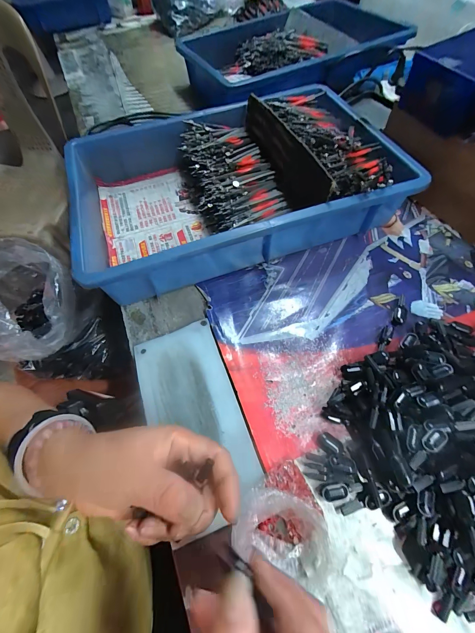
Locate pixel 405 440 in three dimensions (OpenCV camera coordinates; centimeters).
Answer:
(14.6, 10.7, 23.7)

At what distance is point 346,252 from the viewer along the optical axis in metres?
0.385

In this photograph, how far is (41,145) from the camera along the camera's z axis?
984mm

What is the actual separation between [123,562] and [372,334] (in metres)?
0.354

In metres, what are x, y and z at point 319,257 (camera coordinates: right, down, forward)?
(0.115, -0.083, 0.384)

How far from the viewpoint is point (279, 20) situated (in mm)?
654

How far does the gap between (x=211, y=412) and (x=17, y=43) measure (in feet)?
3.881

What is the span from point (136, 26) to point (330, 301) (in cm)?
121.8

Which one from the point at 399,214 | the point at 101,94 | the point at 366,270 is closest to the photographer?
the point at 366,270

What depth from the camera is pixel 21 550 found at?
0.668ft

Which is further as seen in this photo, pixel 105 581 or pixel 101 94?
pixel 101 94

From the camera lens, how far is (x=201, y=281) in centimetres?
36.4

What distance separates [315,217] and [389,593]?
1.159ft

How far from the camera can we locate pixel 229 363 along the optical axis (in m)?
0.307

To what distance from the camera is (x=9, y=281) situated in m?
0.490

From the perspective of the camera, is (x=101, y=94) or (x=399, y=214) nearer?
(x=399, y=214)

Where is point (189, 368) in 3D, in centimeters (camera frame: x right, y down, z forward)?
(-5.5, 5.8, 30.8)

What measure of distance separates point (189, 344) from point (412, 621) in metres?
0.297

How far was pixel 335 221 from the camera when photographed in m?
0.345

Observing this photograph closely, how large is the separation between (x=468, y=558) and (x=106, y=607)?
1.004 ft

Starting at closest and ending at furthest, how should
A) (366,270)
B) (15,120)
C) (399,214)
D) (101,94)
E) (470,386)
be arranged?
1. (470,386)
2. (366,270)
3. (399,214)
4. (101,94)
5. (15,120)

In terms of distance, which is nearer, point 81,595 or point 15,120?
point 81,595

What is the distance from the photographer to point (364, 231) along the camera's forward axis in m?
0.385
